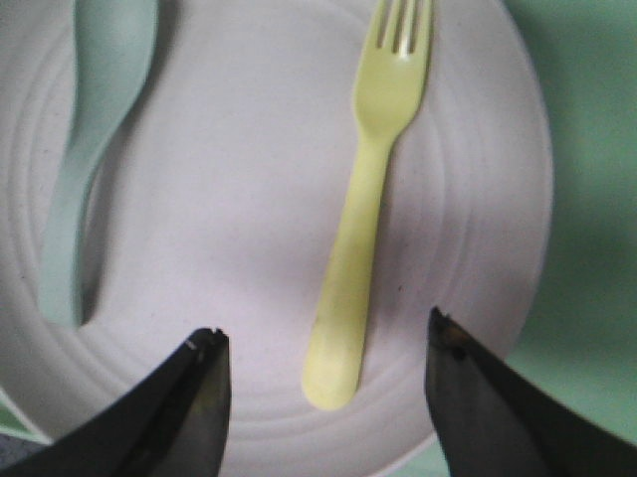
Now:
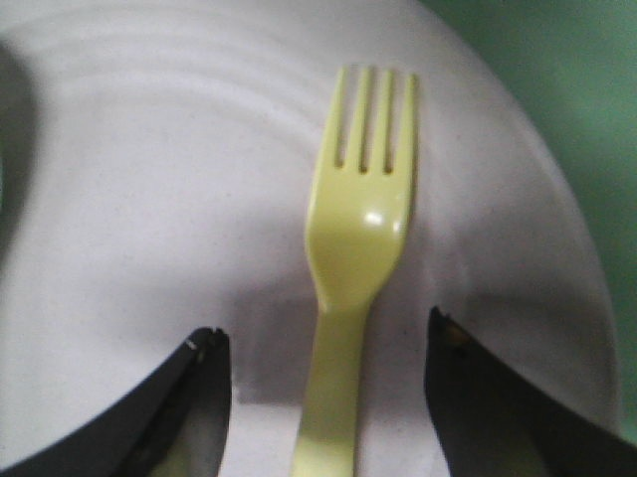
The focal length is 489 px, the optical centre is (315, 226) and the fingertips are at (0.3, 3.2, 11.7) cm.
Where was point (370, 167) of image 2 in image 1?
[399, 49]
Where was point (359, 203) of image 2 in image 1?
[390, 71]
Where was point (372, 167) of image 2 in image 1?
[401, 49]
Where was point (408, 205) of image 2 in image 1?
[423, 75]
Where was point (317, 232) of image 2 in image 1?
[360, 91]
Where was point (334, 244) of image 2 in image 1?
[372, 100]
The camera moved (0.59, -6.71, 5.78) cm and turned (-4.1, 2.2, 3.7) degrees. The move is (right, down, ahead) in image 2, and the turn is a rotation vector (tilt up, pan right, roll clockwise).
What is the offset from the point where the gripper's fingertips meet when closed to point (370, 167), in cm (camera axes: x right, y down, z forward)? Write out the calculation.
In image 1: (399, 49)
Lens distortion: small
Corrected for the turn = (399, 49) rotated by (4.1, -2.2, -3.7) degrees = (369, 5)
Disparity in y = 5 - 167 = -162 px
Pixels from centre = 5 - 226 = -221 px
Depth = (focal length * move down - pixels from centre * move ahead) / disparity = (489 * (-6.71) - (-221) * 5.78) / (-162) = (-3281.19 - (-1277.38)) / (-162) = -2003.81 / (-162) = 12.4 cm
Right of the camera = (x - centre x) * depth / focal length = (370 - 315) * 12.4 / 489 = 1.4 cm
Down from the camera = (y - centre y) * depth / focal length = (167 - 226) * 12.4 / 489 = -1.5 cm
Offset = (right, down, depth) - fingertips = (1.4, -1.5, 12.4) - (0.3, 3.2, 11.7) = (1.1, -4.7, 0.7) cm
Between the fingers? no
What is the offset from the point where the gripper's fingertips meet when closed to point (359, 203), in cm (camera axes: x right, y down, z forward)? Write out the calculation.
In image 1: (390, 71)
Lens distortion: small
Corrected for the turn = (390, 71) rotated by (4.1, -2.2, -3.7) degrees = (361, 28)
Disparity in y = 28 - 203 = -175 px
Pixels from centre = 28 - 226 = -198 px
Depth = (focal length * move down - pixels from centre * move ahead) / disparity = (489 * (-6.71) - (-198) * 5.78) / (-175) = (-3281.19 - (-1144.44)) / (-175) = -2136.75 / (-175) = 12.2 cm
Right of the camera = (x - centre x) * depth / focal length = (359 - 315) * 12.2 / 489 = 1.1 cm
Down from the camera = (y - centre y) * depth / focal length = (203 - 226) * 12.2 / 489 = -0.6 cm
Offset = (right, down, depth) - fingertips = (1.1, -0.6, 12.2) - (0.3, 3.2, 11.7) = (0.8, -3.8, 0.5) cm
Between the fingers? no
